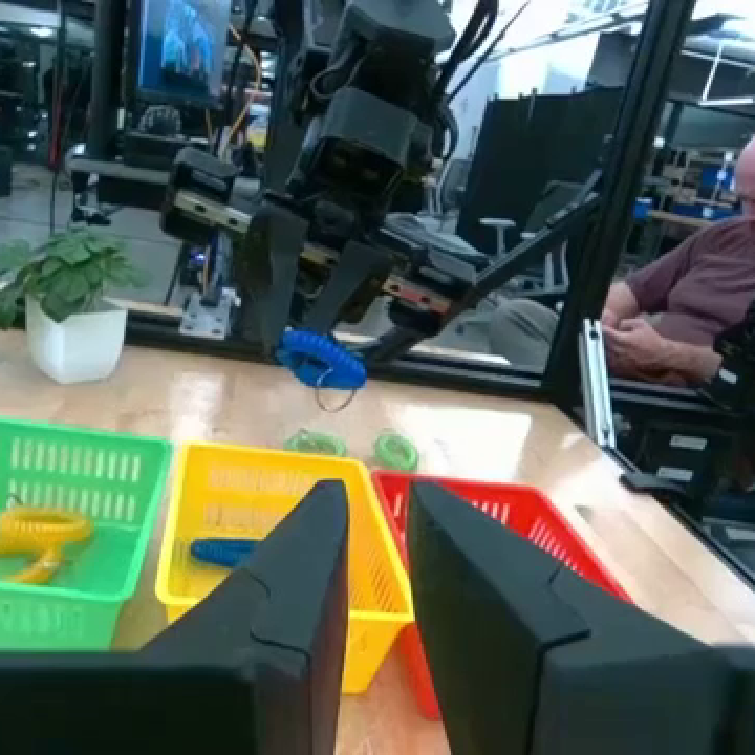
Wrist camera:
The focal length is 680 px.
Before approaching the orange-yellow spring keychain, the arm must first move 6 in to the left and 6 in down.
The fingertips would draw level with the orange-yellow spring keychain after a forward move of 9 in.
